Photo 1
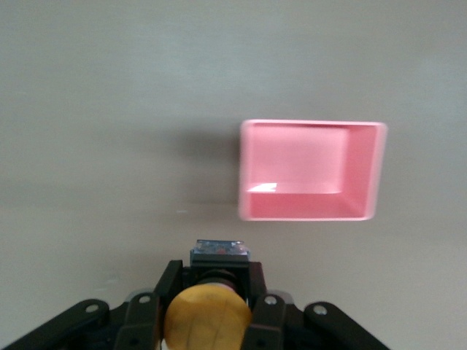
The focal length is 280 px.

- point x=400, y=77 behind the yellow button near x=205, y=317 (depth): 226 millimeters
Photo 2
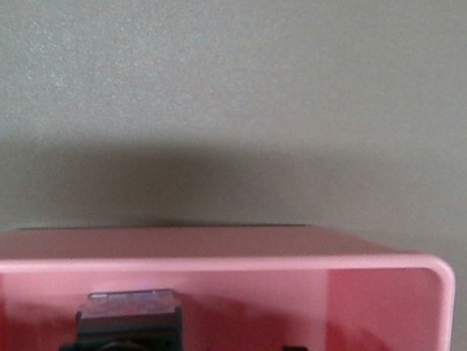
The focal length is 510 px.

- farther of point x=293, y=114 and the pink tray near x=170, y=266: point x=293, y=114
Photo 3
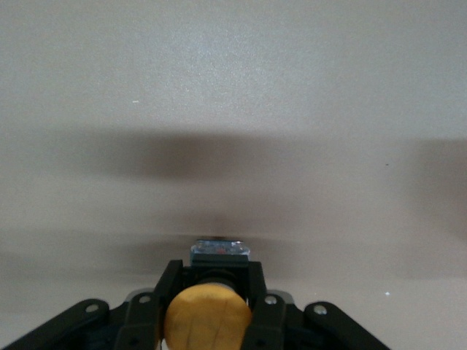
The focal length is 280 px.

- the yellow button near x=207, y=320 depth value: 119 millimeters
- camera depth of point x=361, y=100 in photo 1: 350 millimeters
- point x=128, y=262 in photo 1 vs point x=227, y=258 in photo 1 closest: point x=227, y=258 in photo 1
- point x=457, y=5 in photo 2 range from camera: 204 millimeters
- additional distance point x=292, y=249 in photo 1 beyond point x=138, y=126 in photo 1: 52 millimeters
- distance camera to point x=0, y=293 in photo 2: 180 millimeters
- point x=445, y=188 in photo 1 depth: 386 millimeters
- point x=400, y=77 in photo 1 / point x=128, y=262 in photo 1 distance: 430 millimeters
